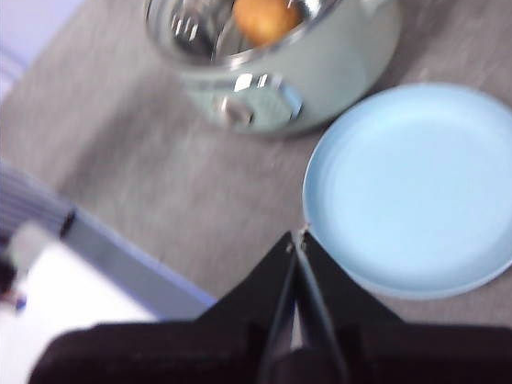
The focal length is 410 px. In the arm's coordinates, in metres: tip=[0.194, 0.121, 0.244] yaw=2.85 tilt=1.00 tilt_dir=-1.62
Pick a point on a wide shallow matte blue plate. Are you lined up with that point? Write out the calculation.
Wide shallow matte blue plate: pixel (425, 191)
Spot straight below the gripper: (401, 354)
Gap right in the picture: about 0.041 m
Gap up in the picture: about 0.129 m
Picture right, in the arm's axes = (cos(yaw), sin(yaw)) = (cos(2.85), sin(2.85)) = (-0.958, 0.287)
Picture up, in the arm's axes = (-sin(yaw), cos(yaw)) = (-0.287, -0.958)
Move = gap right * picture right + gap up * picture up = 0.041 * (-0.958, 0.287) + 0.129 * (-0.287, -0.958) = (-0.076, -0.112) m
Target = tip + move = (0.194, 0.121) + (-0.076, -0.112) = (0.118, 0.009) m
Length of the move = sqrt((-0.076)^2 + (-0.112)^2) = 0.135 m
Lined up (within 0.02 m)? 0.135 >= 0.02, so no
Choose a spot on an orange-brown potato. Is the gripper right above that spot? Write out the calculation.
Orange-brown potato: pixel (264, 14)
Spot straight below the gripper: (401, 354)
Gap right in the picture: about -0.078 m
Gap up in the picture: about 0.299 m
Picture right, in the arm's axes = (cos(yaw), sin(yaw)) = (cos(2.85), sin(2.85)) = (-0.958, 0.287)
Picture up, in the arm's axes = (-sin(yaw), cos(yaw)) = (-0.287, -0.958)
Move = gap right * picture right + gap up * picture up = -0.078 * (-0.958, 0.287) + 0.299 * (-0.287, -0.958) = (-0.011, -0.309) m
Target = tip + move = (0.194, 0.121) + (-0.011, -0.309) = (0.183, -0.188) m
Length of the move = sqrt((-0.011)^2 + (-0.309)^2) = 0.309 m
Lined up (within 0.02 m)? 0.309 >= 0.02, so no
